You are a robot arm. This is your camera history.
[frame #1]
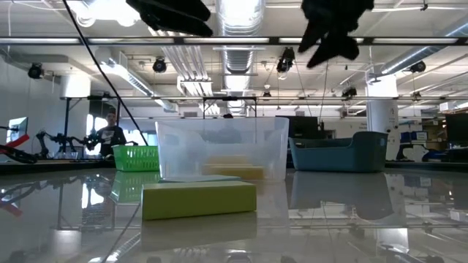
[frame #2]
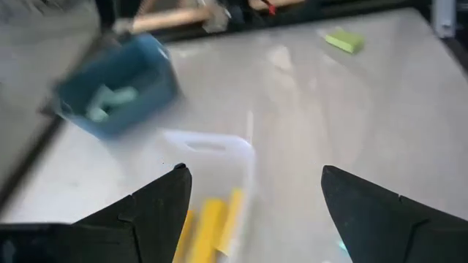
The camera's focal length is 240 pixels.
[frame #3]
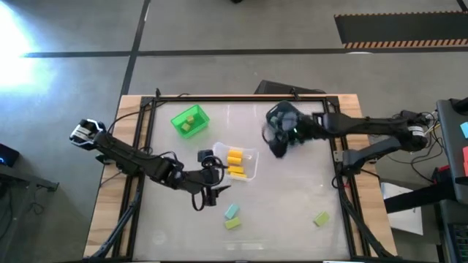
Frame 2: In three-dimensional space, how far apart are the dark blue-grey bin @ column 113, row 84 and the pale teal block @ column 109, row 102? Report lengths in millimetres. 51 millimetres
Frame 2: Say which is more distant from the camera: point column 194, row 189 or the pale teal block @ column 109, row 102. The pale teal block @ column 109, row 102
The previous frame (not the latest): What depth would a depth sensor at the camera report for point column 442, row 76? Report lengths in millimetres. 359 millimetres
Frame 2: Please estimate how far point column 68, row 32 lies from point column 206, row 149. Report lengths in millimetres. 3742 millimetres
